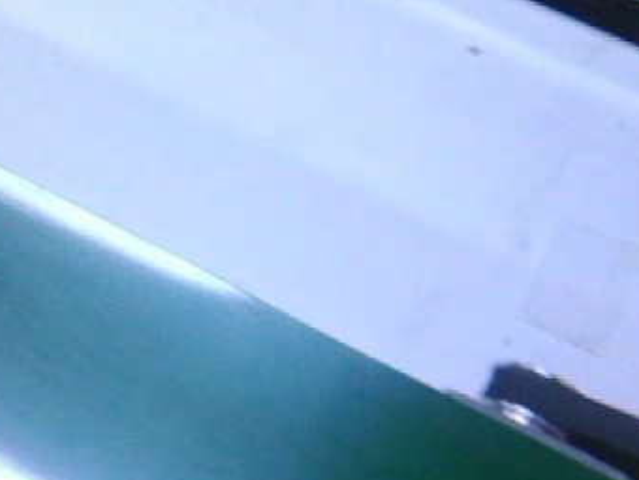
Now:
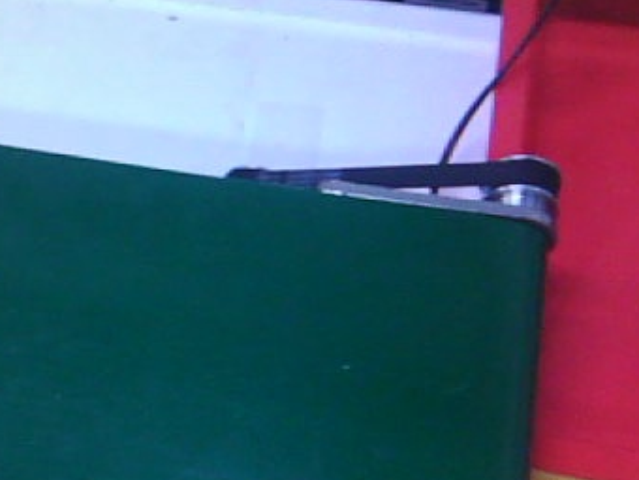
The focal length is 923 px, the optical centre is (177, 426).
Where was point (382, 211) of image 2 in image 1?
out of view
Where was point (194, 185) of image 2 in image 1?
[464, 424]
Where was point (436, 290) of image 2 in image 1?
out of view
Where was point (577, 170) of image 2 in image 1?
out of view
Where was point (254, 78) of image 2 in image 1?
[561, 177]
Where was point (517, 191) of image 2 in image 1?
out of view
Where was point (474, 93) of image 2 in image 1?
out of view
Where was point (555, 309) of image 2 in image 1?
out of view
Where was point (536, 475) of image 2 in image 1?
out of view
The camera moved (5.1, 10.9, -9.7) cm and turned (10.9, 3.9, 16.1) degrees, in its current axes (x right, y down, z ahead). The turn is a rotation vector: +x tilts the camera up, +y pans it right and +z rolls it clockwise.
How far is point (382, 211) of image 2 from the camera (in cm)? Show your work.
Same point in image 1: out of view, so can't triangulate
Depth: about 31.5 cm
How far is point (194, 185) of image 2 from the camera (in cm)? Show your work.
Same point in image 1: (464, 424)
Lens distortion: small
Corrected for the turn = (464, 424) rotated by (-10.9, -3.9, -16.1) degrees = (412, 527)
Disparity in y = 527 - 185 = 342 px
Pixels from centre = 527 - 426 = 101 px
Depth = (focal length * move down - pixels from centre * move ahead) / disparity = (923 * 10.9 - 101 * (-9.7)) / 342 = (10060.7 - (-979.7)) / 342 = 11040.4 / 342 = 32.3 cm
